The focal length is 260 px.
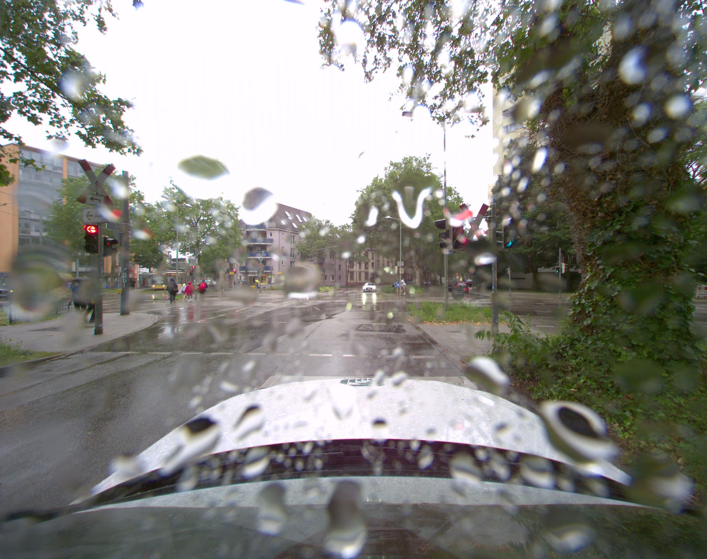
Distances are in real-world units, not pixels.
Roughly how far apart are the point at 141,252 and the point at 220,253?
27.9 m

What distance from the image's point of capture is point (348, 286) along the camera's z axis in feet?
221

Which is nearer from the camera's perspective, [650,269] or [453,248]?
[453,248]

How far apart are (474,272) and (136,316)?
40337 mm

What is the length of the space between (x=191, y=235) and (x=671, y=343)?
157 ft

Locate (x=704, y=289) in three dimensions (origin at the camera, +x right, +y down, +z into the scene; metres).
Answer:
(27.17, 0.87, 20.76)

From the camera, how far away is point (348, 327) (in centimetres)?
832

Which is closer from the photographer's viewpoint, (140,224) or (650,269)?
(140,224)

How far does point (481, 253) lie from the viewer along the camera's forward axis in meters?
7.03

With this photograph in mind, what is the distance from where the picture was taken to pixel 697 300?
64.2 feet

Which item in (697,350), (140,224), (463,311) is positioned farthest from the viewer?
(463,311)

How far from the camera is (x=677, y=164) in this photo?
2.75 metres

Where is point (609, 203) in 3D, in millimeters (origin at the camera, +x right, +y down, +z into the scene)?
(23135, -6754, 24354)

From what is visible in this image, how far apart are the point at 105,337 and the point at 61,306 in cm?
836

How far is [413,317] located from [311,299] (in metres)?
21.3

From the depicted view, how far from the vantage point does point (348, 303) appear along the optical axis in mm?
16156

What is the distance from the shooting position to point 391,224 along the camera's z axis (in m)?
36.0

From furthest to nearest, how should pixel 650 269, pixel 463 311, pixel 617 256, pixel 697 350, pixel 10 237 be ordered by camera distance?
1. pixel 10 237
2. pixel 650 269
3. pixel 617 256
4. pixel 463 311
5. pixel 697 350

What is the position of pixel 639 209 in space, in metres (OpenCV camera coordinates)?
(24.49, -5.85, 23.06)

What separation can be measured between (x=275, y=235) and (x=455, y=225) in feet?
167

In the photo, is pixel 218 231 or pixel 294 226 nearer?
pixel 218 231

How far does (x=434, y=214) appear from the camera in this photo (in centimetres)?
714

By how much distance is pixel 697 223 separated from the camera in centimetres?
2187
